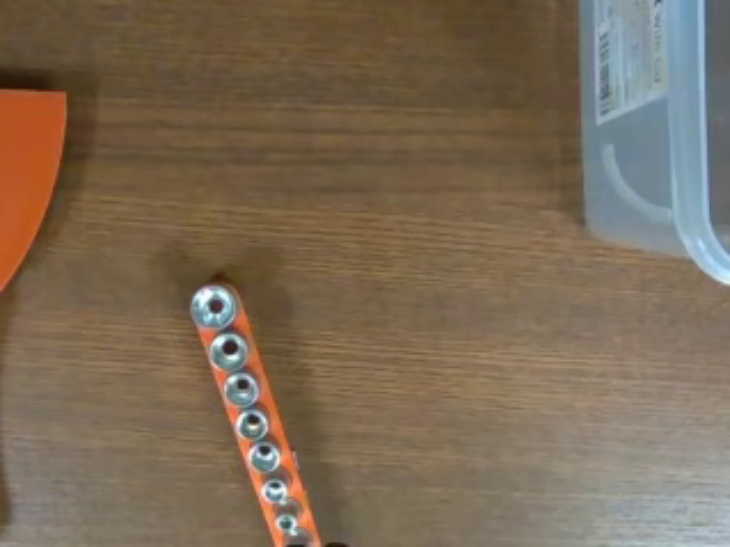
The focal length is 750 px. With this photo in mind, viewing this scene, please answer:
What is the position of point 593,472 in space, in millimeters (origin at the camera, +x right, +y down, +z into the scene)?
(89, 78, 290)

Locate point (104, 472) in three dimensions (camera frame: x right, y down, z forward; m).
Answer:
(-0.100, 0.076, 0.275)

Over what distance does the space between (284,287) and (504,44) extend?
12.0cm

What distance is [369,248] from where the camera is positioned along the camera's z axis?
28.0 centimetres

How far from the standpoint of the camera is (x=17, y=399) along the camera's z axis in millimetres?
272

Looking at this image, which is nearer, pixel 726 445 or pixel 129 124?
pixel 129 124

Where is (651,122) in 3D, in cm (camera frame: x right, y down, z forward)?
(7.8, -4.1, 21.2)

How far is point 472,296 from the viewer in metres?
0.28

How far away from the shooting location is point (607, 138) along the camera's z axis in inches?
10.13

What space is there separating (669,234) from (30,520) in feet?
0.81

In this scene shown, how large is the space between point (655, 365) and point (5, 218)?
0.25 metres

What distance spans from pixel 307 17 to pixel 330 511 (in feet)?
0.61

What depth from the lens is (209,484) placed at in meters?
0.28

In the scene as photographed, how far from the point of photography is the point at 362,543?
285 mm

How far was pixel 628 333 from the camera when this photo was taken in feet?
0.95

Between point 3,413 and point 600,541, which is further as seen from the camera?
point 600,541

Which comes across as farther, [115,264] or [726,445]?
[726,445]

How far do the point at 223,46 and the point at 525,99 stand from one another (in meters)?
0.11

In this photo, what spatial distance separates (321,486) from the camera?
0.28m

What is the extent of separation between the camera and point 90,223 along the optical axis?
271mm

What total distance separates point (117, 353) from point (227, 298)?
52 millimetres
